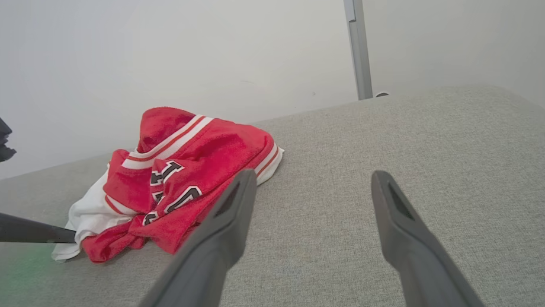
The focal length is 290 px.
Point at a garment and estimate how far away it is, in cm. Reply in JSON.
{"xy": [151, 198], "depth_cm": 26.0}
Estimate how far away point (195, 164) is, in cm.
27.0
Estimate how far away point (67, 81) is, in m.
0.64
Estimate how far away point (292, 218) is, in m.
0.27
